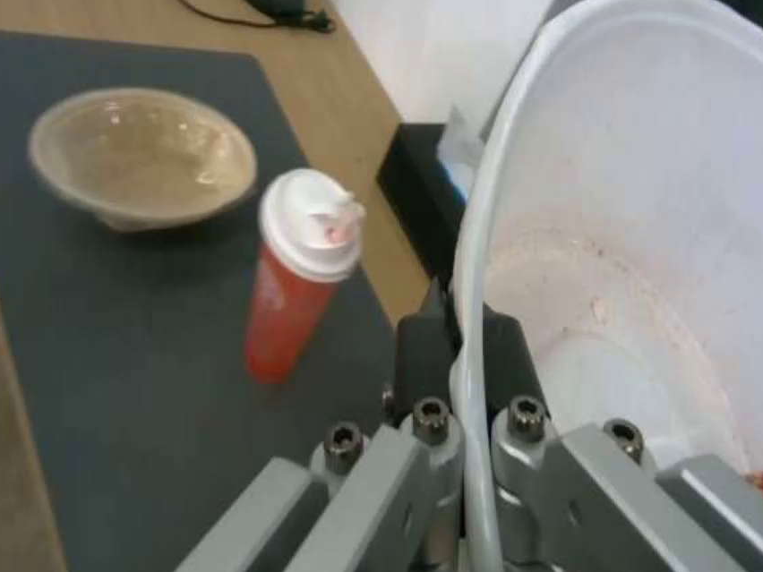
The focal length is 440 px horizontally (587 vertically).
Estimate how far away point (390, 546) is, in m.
0.073
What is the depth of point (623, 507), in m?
0.067
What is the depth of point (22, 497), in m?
0.933
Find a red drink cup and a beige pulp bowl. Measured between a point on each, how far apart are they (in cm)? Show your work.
Red drink cup: pixel (310, 217), depth ≈ 38.6 cm
Beige pulp bowl: pixel (146, 158), depth ≈ 53.0 cm
Offset in the image plane ≈ 24.7 cm
Depth offset = 53.0 - 38.6 = 14.4 cm
Straight-line distance = √(offset in the image plane² + depth offset²) = √(24.7² + 14.4²) = 28.6 cm
